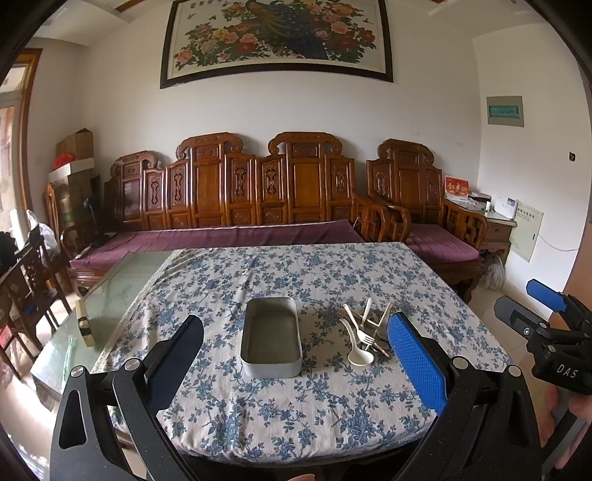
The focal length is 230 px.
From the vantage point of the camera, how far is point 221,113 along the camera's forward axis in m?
1.381

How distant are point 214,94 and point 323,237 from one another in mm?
1326

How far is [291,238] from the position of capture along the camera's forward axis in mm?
1353

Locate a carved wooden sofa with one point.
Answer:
(241, 192)

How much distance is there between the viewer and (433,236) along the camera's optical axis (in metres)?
1.335

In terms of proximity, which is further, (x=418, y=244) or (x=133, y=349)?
(x=418, y=244)

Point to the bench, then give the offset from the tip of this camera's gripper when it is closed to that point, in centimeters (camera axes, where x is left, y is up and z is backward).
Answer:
[246,235], offset (30.4, 13.9, -126.7)

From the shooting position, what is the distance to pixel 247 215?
1.581 meters

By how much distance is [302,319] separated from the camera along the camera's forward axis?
0.578 m

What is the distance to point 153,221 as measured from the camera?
1534mm

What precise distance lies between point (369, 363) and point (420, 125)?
6.066 ft

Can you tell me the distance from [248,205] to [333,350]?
4.209 feet

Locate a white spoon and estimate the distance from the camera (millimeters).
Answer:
(358, 350), 467 millimeters

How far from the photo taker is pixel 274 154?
1499 mm

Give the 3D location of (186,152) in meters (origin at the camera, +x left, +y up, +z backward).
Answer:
(0.812, 0.742, -1.440)

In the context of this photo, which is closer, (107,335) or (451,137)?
(107,335)

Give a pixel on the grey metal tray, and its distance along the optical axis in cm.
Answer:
(271, 339), 51.3 cm

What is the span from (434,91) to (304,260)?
187.7 cm

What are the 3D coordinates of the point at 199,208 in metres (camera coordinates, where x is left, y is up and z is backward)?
(0.708, 0.321, -1.544)

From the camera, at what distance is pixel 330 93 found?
136.3 cm

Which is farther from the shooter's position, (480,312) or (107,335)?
(480,312)
